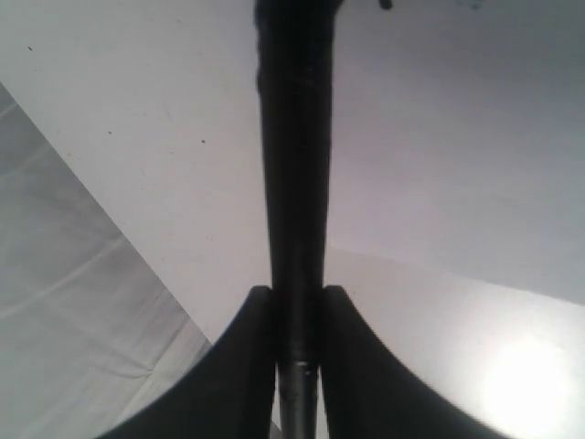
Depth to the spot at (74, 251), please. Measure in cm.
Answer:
40.4
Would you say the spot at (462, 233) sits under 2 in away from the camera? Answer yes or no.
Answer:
no
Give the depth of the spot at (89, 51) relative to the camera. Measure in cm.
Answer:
17.7
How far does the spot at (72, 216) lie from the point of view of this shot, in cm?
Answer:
39.3
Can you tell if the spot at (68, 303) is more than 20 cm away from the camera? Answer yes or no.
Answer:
yes
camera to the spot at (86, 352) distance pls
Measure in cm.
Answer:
44.3
